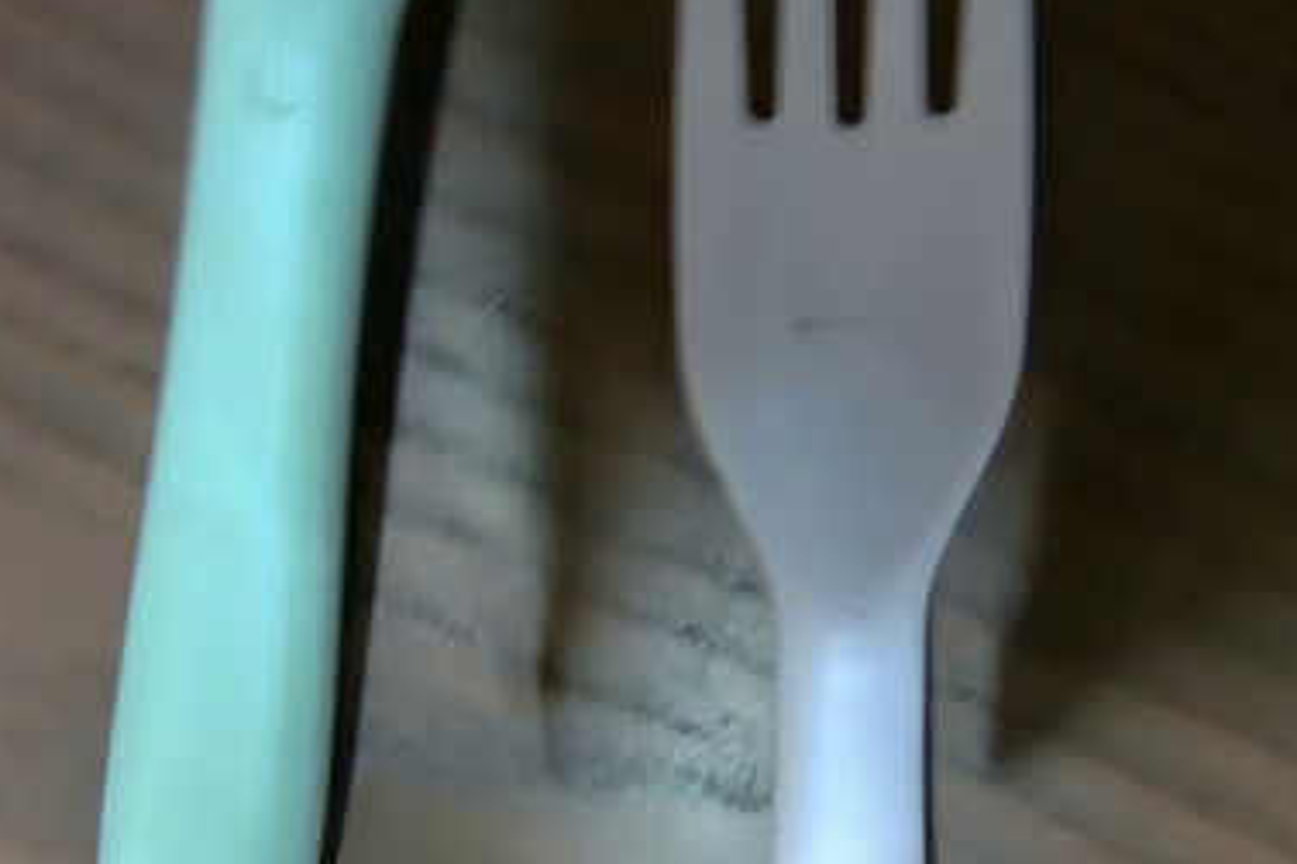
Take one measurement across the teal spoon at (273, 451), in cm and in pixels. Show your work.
True size ≈ 1.5 cm
Edges: (158, 437), (345, 460)
Size in pixels = √((345 − 158)² + (460 − 437)²) = 188 px
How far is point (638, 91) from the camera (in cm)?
8.2
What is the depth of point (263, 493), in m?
0.093
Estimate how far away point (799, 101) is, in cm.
8.1
